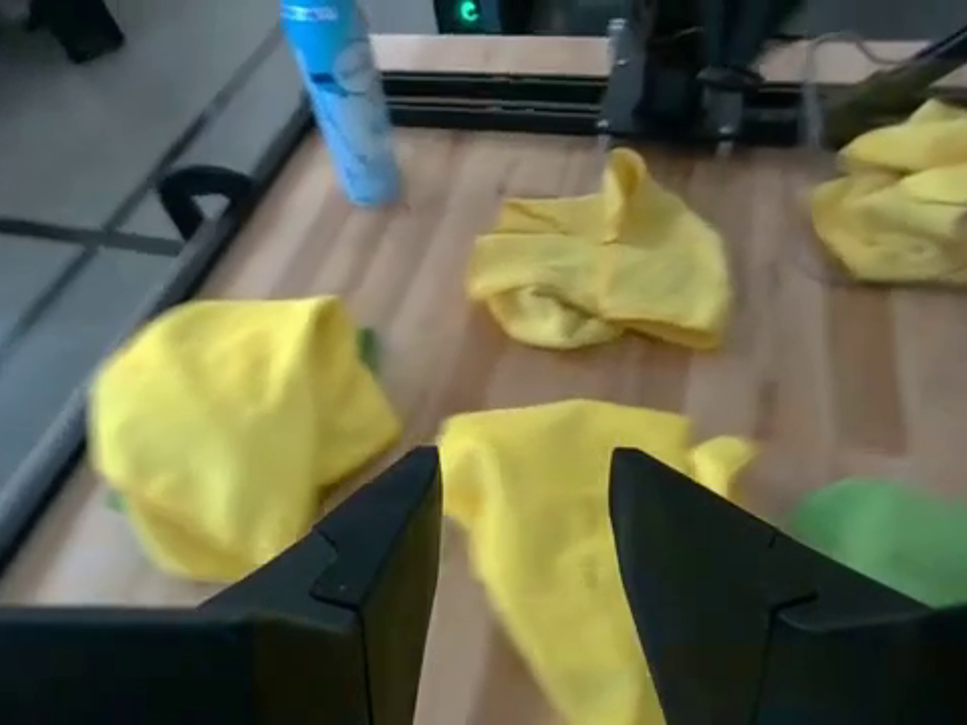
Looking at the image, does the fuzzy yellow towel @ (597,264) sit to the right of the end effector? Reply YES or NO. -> YES
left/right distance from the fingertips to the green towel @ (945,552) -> right by 21.8 centimeters
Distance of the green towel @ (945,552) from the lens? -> 31.2 centimeters
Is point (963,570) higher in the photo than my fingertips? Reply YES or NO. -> NO
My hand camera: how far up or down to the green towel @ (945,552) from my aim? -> down by 13.5 centimeters
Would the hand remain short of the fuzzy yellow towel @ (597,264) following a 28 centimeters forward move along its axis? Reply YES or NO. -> YES
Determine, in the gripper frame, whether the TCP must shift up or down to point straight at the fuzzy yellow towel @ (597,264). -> down
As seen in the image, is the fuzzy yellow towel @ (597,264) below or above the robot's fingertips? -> above
